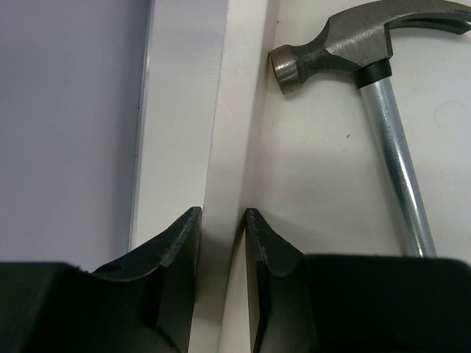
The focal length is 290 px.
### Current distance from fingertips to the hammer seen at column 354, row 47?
0.095 m

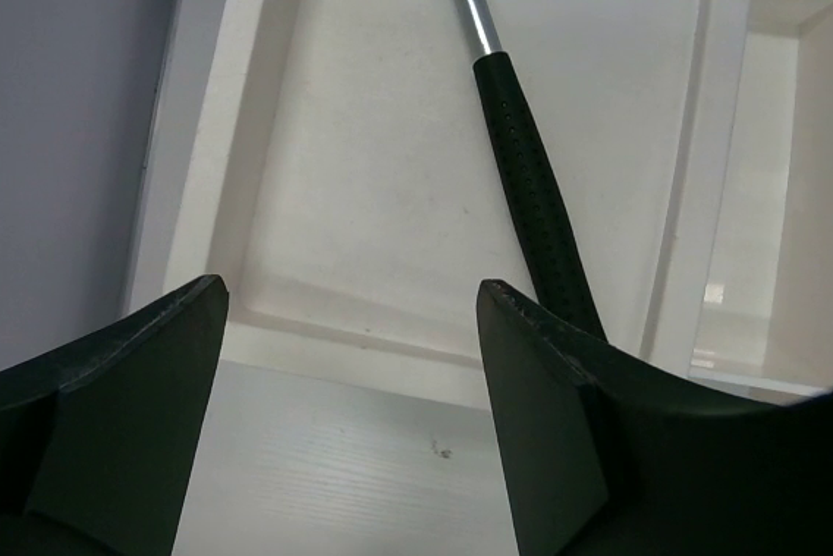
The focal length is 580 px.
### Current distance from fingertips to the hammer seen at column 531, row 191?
0.101 m

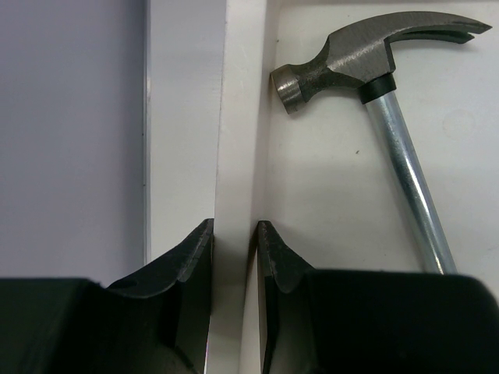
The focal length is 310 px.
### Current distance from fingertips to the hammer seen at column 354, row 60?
0.089 m

